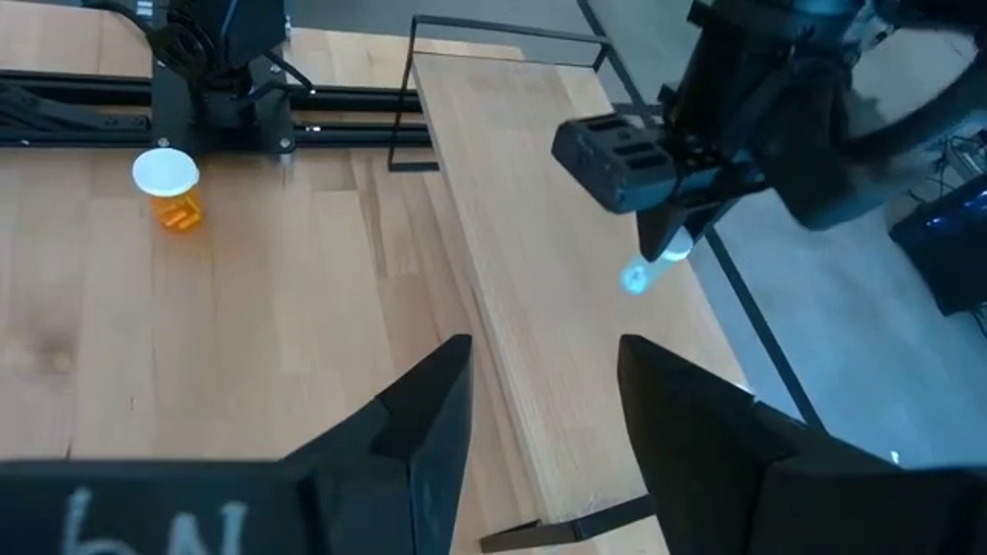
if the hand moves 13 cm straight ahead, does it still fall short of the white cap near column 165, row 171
yes
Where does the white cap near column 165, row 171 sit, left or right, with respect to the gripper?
left
